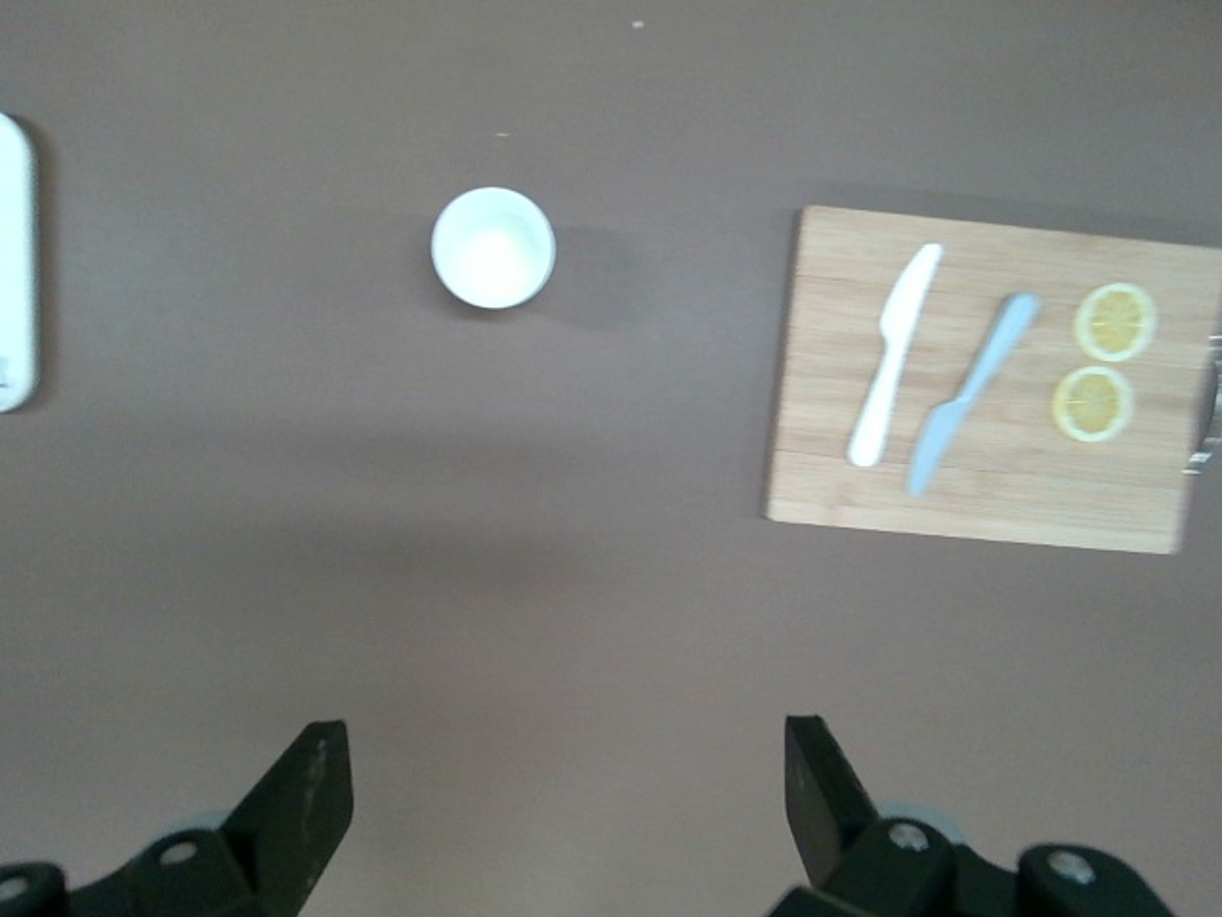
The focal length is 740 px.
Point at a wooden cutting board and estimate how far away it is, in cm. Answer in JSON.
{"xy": [1012, 482], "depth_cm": 57.6}
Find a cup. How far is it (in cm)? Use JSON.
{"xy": [493, 239], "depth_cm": 52.2}
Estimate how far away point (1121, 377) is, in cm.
56.7
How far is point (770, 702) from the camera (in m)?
0.605
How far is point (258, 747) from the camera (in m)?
0.600
